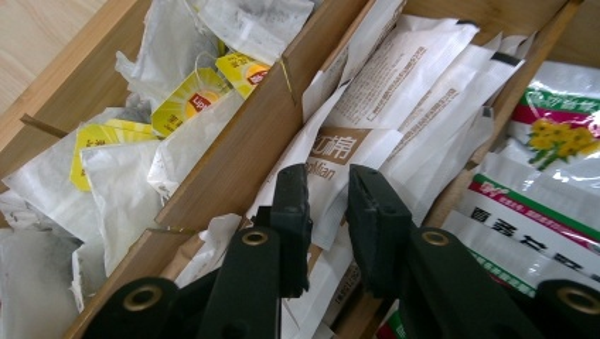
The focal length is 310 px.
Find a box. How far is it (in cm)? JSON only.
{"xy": [79, 86], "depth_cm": 12.3}
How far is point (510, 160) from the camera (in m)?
0.114
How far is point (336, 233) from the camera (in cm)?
10.7
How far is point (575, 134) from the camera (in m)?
0.110
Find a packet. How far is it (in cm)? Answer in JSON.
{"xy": [419, 48], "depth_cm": 12.1}
